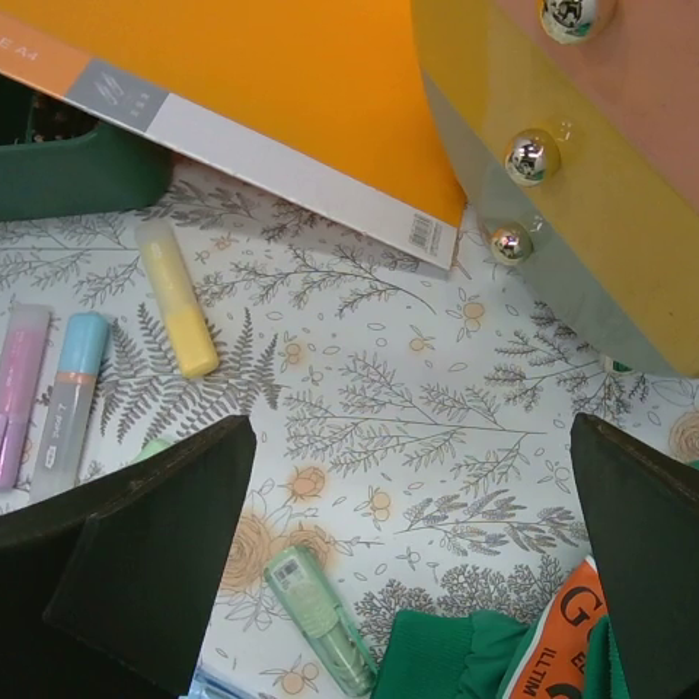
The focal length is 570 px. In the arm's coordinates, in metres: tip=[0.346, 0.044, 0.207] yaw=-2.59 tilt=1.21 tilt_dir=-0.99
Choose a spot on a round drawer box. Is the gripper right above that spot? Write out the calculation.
Round drawer box: pixel (677, 191)
Going straight down, the gripper lands at: (433, 498)
Gap right in the image ~ 0.086 m
Gap up in the image ~ 0.082 m
Image right, in the arm's axes = (cos(yaw), sin(yaw)) = (cos(-2.59), sin(-2.59)) = (-0.852, -0.524)
Image up, in the arm's axes = (-sin(yaw), cos(yaw)) = (0.524, -0.852)
Move = gap right * image right + gap up * image up = 0.086 * (-0.852, -0.524) + 0.082 * (0.524, -0.852) = (-0.030, -0.115) m
Target = tip + move = (0.346, 0.044) + (-0.030, -0.115) = (0.316, -0.071) m
Distance to move = sqrt((-0.030)**2 + (-0.115)**2) = 0.119 m
Lined up (within 0.02 m)? 0.119 >= 0.02, so no
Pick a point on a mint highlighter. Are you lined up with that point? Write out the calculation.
Mint highlighter: pixel (321, 619)
Going straight down, the gripper lands at: (433, 498)
Gap right in the image ~ -0.060 m
Gap up in the image ~ -0.064 m
Image right, in the arm's axes = (cos(yaw), sin(yaw)) = (cos(-2.59), sin(-2.59)) = (-0.852, -0.524)
Image up, in the arm's axes = (-sin(yaw), cos(yaw)) = (0.524, -0.852)
Move = gap right * image right + gap up * image up = -0.060 * (-0.852, -0.524) + (-0.064) * (0.524, -0.852) = (0.018, 0.086) m
Target = tip + move = (0.346, 0.044) + (0.018, 0.086) = (0.364, 0.130) m
Distance to move = sqrt(0.018**2 + 0.086**2) = 0.088 m
Lined up (within 0.02 m)? 0.088 >= 0.02, so no
